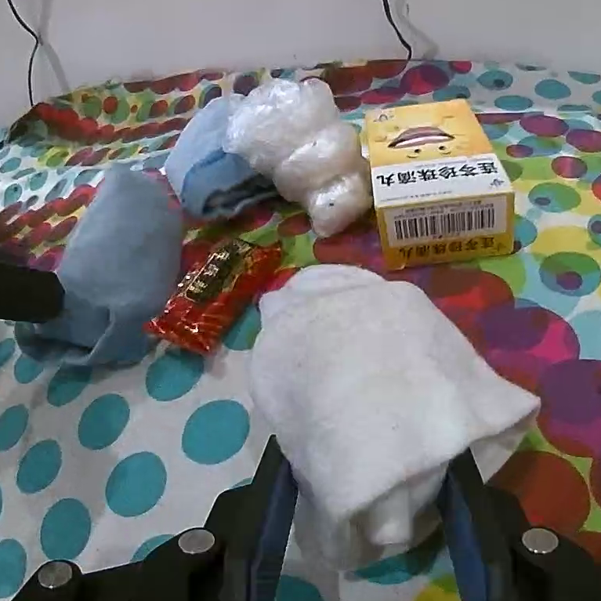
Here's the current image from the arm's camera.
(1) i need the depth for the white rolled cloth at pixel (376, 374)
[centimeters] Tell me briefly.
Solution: Roughly 11 centimeters.
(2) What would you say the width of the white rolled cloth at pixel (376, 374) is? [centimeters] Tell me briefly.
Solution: 6 centimeters
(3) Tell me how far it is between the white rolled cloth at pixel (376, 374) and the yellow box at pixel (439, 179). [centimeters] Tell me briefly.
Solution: About 9 centimeters, straight-line.
